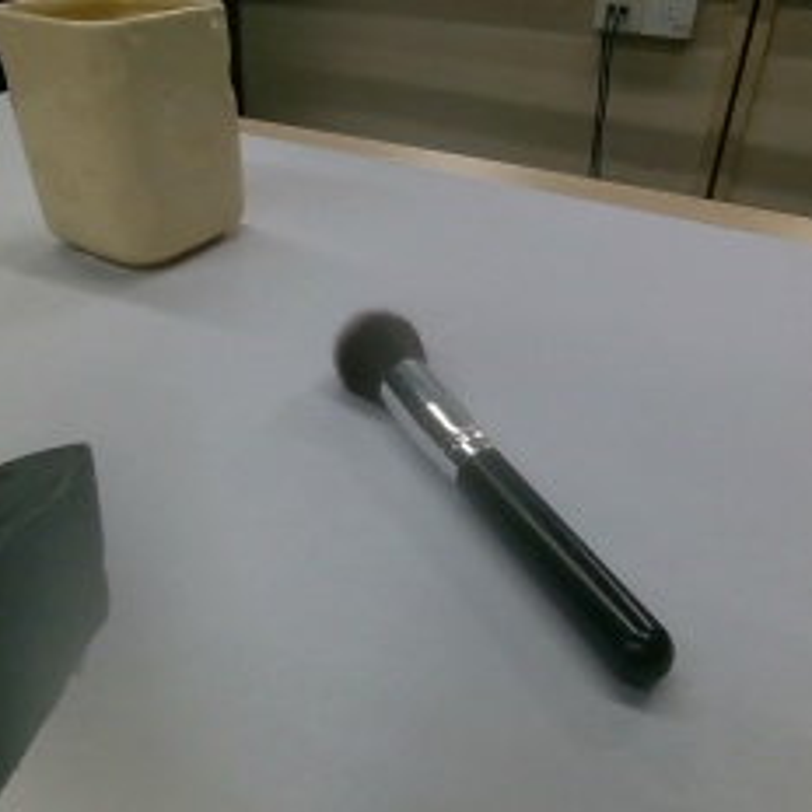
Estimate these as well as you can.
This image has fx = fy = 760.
Tap the silver ferrule on its side farthest from the cup. Does it scoot right or left as the camera sees it?
Answer: left
Using pixel coordinates with the origin at the top-left corner, does the silver ferrule have a smaller x value than the cup?
Answer: no
